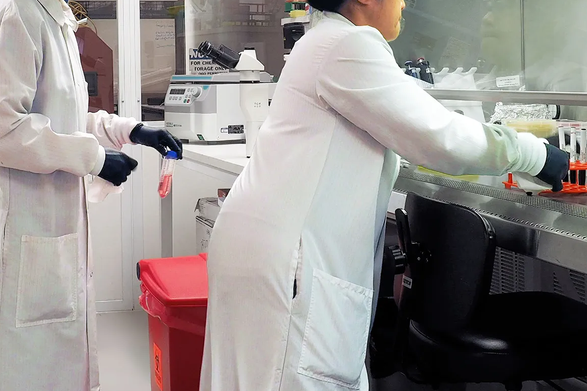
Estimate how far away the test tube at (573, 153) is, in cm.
163.3
